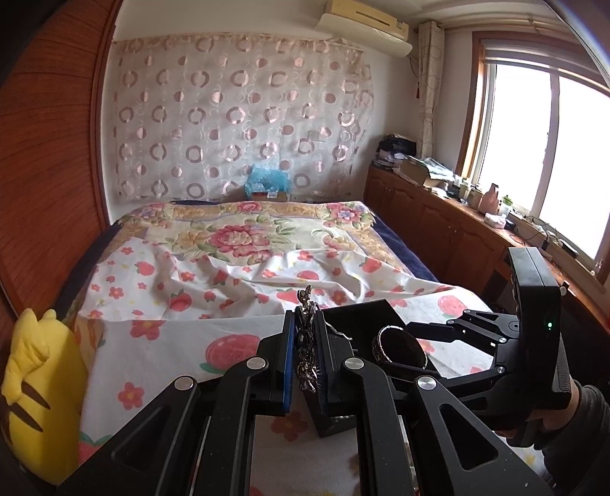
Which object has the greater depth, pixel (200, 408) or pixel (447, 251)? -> pixel (447, 251)
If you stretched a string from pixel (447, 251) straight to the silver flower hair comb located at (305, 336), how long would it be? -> 159.1 cm
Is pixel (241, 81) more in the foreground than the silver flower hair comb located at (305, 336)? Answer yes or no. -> no
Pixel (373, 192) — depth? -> 215.4 cm
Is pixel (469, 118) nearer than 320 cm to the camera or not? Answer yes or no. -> yes
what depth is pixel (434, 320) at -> 34.2 cm
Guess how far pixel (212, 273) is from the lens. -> 77.3 cm
